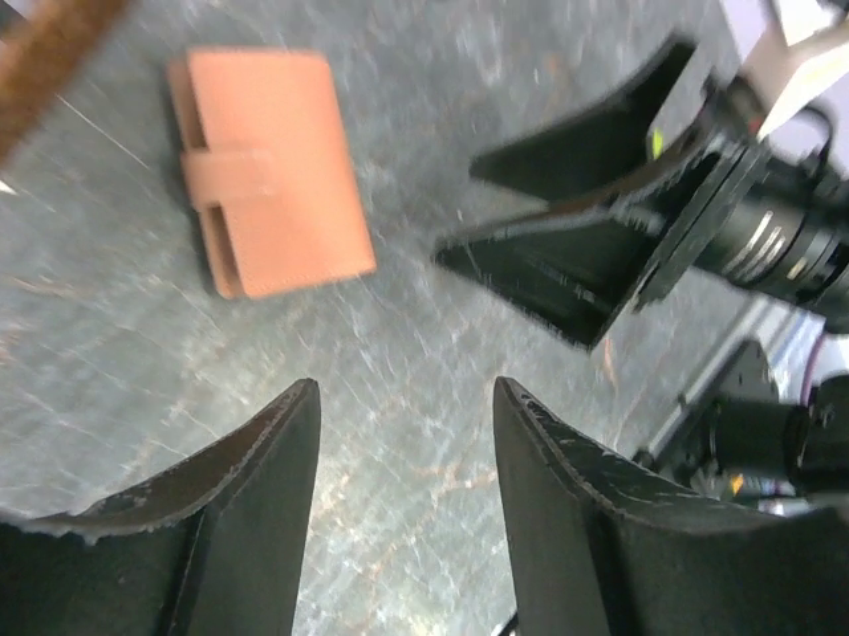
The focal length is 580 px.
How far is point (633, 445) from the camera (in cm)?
41.4
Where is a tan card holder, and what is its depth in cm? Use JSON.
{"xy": [264, 159], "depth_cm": 24.9}
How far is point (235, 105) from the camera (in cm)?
24.2
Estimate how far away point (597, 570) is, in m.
0.057
